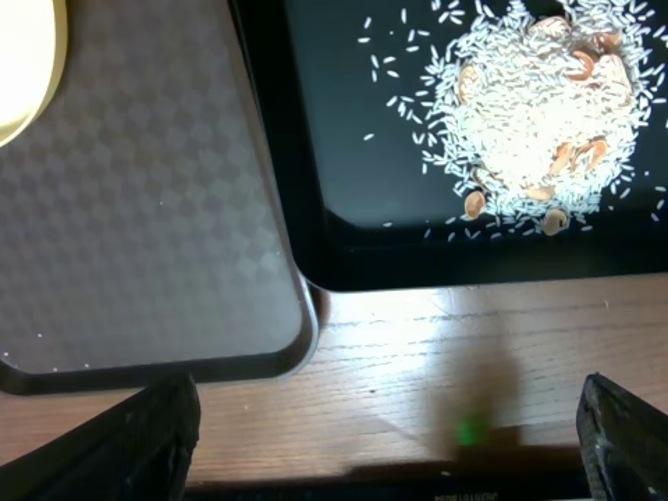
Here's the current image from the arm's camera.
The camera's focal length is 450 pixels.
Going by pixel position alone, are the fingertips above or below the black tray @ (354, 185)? Below
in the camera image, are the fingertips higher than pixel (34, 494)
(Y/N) Y
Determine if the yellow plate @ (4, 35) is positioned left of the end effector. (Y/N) Y
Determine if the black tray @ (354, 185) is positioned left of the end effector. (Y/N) Y
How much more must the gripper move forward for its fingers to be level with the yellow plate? 214 millimetres
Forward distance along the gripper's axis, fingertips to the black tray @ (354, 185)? 184 millimetres
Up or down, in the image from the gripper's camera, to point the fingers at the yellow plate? Up
